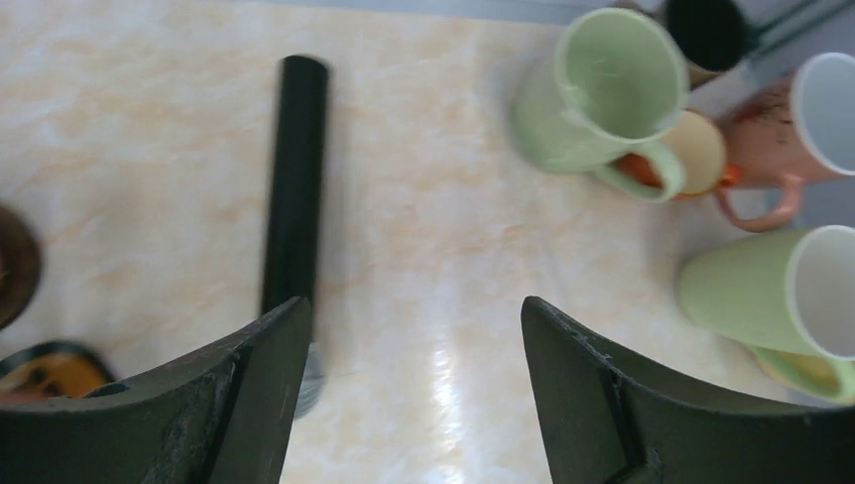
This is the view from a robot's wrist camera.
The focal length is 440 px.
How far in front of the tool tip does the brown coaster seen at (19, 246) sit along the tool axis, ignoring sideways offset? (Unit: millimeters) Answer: 89 mm
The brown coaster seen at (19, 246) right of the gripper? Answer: no
